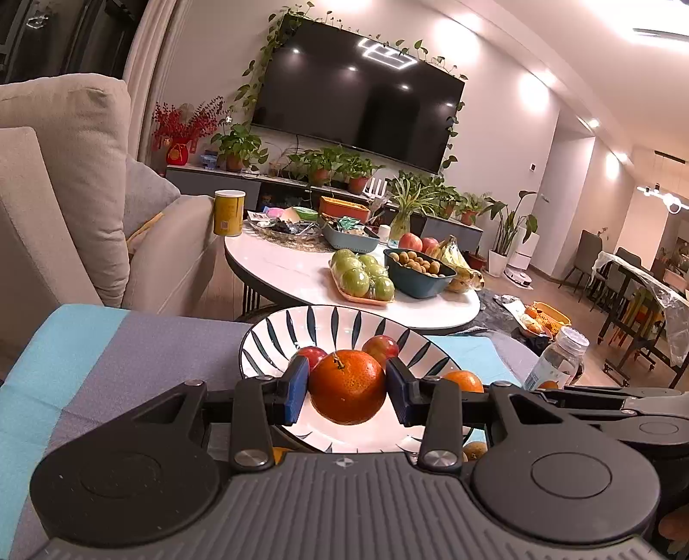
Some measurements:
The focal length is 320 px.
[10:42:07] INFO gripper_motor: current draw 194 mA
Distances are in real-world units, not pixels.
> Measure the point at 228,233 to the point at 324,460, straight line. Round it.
About 35 inches apart.
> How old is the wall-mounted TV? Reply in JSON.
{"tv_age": null, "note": "can't tell from the photo"}
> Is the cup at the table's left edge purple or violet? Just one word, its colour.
Yellow
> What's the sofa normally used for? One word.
Sitting
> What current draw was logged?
194 mA
